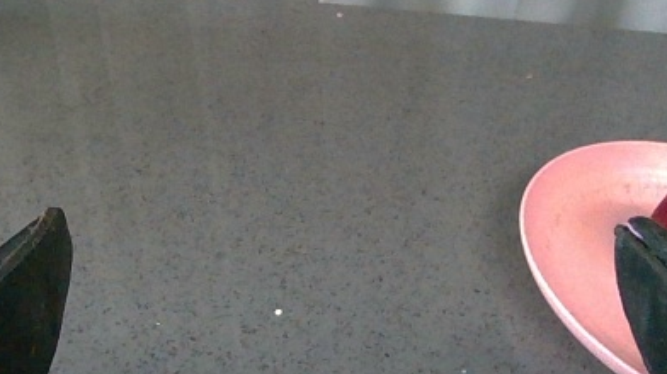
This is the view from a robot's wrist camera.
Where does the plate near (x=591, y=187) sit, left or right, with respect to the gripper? Right for the plate.
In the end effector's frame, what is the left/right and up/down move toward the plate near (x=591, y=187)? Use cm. Move the gripper 20.9 cm to the right and 21.8 cm down.
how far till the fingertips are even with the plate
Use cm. 29.2 cm ahead.
